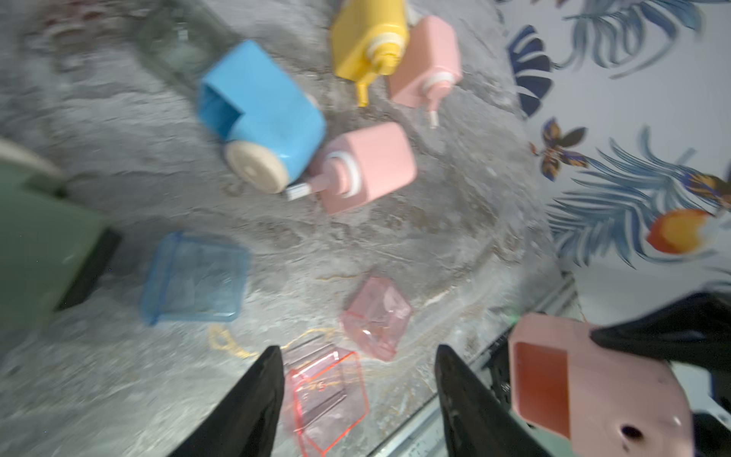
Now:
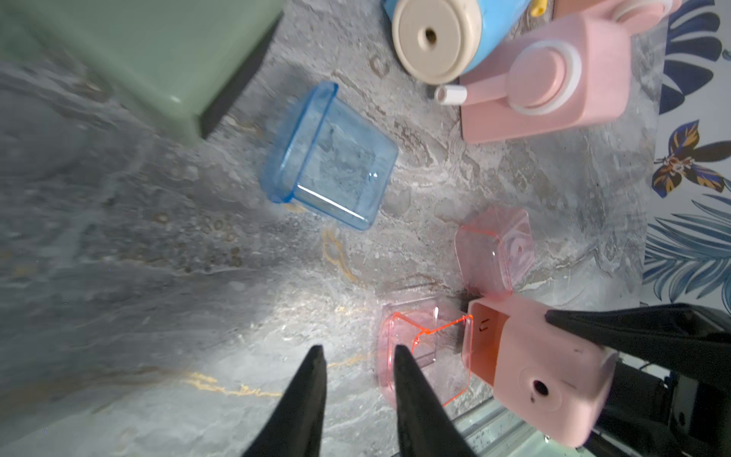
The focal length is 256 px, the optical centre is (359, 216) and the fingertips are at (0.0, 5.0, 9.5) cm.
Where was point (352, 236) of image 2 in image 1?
[236, 322]
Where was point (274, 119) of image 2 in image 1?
[145, 262]
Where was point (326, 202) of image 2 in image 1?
[187, 314]
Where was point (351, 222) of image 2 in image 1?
[218, 319]
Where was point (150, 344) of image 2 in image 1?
out of view
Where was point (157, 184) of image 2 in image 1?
[51, 344]
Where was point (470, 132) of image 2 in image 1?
[330, 206]
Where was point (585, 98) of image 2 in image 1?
[367, 184]
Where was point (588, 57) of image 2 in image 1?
[358, 160]
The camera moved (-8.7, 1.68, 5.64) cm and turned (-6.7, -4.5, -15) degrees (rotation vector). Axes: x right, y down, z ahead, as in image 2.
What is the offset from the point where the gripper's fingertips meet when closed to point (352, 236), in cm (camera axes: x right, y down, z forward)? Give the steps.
In image 1: (236, 322)
Lens distortion: small
With the camera's turn undone = (236, 322) rotated by (6.7, 4.5, 15) degrees = (246, 256)
Shift in x = 246 - 352 = -106 px
Pixels from centre = 246 - 359 = -113 px
Depth = (focal length * move right - pixels from centre * move ahead) / shift = (256 * (-8.7) - (-113) * 5.64) / (-106) = (-2227.2 - (-637.32)) / (-106) = -1589.88 / (-106) = 15.0 cm
Right of the camera = (x - centre x) * depth / focal length = (352 - 359) * 15.0 / 256 = -0.4 cm
Down from the camera = (y - centre y) * depth / focal length = (236 - 216) * 15.0 / 256 = 1.2 cm
From the fingertips = (right, down, depth) - fingertips = (-0.4, 1.2, 15.0) - (0.0, 5.0, 9.5) = (-0.4, -3.8, 5.5) cm
Would closing now pinch that exact spot? no
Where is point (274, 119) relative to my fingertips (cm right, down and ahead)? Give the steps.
In image 1: (145, 262)
Lens distortion: small
With the camera's turn undone = (145, 262) rotated by (6.7, 4.5, 15) degrees = (177, 179)
Shift in x = 177 - 274 = -97 px
Pixels from centre = 177 - 359 = -182 px
Depth = (focal length * move right - pixels from centre * move ahead) / shift = (256 * (-8.7) - (-182) * 5.64) / (-97) = (-2227.2 - (-1026.48)) / (-97) = -1200.72 / (-97) = 12.4 cm
Right of the camera ≈ -4.1 cm
Down from the camera ≈ -4.4 cm
From the fingertips = (right, down, depth) - fingertips = (-4.1, -4.4, 12.4) - (0.0, 5.0, 9.5) = (-4.1, -9.4, 2.9) cm
Would closing now pinch that exact spot? no
